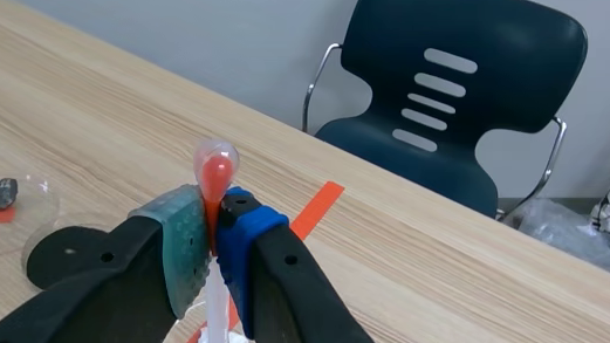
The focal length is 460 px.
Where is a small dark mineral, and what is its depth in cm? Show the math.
Pixel: (4, 194)
Edge pixels: (2, 178), (2, 208)
Span in pixels = 208 - 178 = 30 px
Physical span: about 2.7 cm
Distance = focal length * physical span / span in pixels = 460 * 2.7 / 30 = 41.4 cm
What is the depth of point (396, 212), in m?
0.47
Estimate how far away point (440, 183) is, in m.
1.01
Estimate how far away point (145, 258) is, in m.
0.09
